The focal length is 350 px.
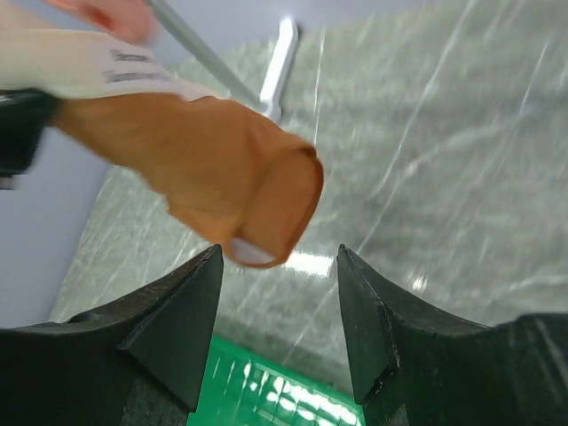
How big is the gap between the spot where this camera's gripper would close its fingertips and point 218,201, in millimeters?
119

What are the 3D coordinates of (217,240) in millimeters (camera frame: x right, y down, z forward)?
(-56, 22, 270)

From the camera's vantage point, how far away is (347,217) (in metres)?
0.47

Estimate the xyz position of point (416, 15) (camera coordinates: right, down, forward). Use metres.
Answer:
(0.190, -0.295, 0.521)

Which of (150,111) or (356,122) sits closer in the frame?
(150,111)

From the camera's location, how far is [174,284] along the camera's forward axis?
9.9 centimetres

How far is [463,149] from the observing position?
1.374 feet

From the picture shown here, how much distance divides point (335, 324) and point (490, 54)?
394mm

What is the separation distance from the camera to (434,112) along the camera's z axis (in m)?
0.46

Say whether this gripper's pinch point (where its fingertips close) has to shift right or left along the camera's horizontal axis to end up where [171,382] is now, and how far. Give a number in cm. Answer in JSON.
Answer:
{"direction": "left", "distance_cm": 2.5}

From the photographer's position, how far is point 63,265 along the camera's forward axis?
2.649 ft

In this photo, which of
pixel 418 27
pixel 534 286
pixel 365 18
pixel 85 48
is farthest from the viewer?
pixel 365 18

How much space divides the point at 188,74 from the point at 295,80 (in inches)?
12.86

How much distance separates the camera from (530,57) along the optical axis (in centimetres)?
41.4

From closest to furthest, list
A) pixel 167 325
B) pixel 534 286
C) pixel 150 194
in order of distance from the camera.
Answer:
pixel 167 325, pixel 534 286, pixel 150 194

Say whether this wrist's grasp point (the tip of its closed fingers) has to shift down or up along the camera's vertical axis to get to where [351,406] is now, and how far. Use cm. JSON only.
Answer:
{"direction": "down", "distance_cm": 17.9}

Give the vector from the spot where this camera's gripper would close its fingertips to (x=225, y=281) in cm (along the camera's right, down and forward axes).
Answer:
(-9.5, 9.1, 39.4)

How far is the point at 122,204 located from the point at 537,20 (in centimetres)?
79.4

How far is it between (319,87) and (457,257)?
0.35m

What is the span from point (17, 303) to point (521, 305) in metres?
0.92

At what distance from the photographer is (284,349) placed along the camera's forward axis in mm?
454

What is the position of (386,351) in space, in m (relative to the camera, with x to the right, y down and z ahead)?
(0.019, 0.028, 0.069)

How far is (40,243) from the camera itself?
0.77 m

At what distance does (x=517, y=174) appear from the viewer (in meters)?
0.38

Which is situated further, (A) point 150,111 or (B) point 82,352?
(A) point 150,111

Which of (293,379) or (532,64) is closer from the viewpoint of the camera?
(293,379)

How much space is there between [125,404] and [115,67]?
0.20 metres
